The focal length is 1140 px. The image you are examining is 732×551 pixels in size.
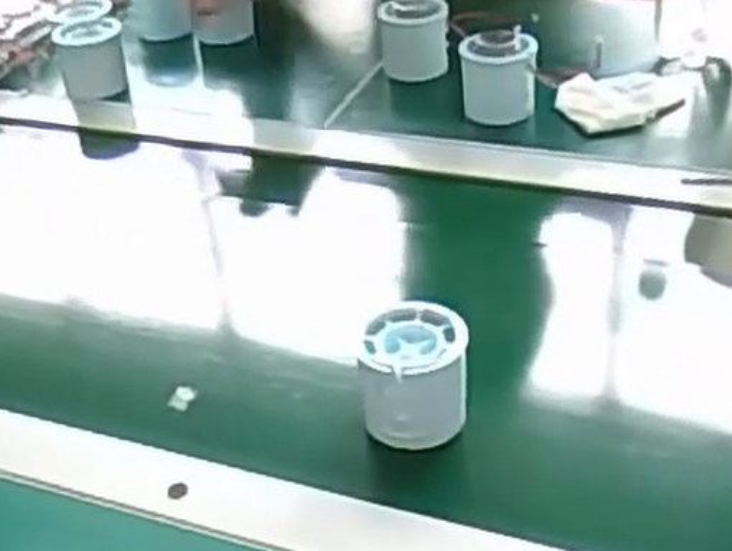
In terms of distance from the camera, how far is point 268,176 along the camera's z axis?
39.73 inches

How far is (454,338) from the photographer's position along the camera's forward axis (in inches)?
22.07

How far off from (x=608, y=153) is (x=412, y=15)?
20.9 cm

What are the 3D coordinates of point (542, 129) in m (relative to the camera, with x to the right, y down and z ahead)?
(0.134, -0.111, 0.866)

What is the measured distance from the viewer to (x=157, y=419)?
1.974ft

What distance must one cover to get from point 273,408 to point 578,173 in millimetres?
326

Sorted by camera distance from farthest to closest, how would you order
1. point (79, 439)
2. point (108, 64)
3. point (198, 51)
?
point (198, 51)
point (108, 64)
point (79, 439)

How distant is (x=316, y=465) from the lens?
1.922ft

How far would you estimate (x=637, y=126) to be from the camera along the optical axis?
0.823 m

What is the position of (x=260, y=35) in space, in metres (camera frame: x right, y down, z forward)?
(-0.100, -0.226, 1.061)

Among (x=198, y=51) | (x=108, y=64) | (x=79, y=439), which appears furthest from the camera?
(x=198, y=51)

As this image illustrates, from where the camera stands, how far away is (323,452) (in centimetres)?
58.9

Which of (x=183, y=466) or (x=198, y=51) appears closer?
(x=183, y=466)

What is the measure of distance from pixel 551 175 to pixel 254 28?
1.185 ft

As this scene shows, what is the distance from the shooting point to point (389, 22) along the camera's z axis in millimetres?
915

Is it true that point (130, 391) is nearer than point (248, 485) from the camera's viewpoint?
No

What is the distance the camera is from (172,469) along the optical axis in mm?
564

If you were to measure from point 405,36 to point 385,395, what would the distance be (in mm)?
449

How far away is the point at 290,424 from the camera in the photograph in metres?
0.597

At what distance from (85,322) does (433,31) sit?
1.259 feet

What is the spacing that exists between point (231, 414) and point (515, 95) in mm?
374

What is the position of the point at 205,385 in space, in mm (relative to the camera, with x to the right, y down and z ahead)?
(-88, 60, 620)

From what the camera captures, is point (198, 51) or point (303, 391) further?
point (198, 51)
